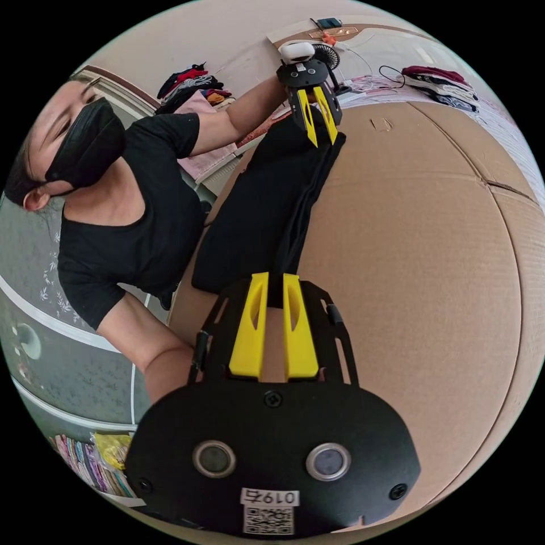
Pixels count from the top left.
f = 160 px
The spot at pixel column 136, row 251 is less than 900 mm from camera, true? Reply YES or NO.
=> YES
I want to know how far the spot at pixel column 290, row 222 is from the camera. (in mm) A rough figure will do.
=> 454
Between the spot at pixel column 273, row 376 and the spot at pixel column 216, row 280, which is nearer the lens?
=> spot at pixel column 273, row 376
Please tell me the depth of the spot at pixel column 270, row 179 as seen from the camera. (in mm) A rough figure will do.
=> 642
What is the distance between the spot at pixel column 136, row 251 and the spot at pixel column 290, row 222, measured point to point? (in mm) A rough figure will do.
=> 717
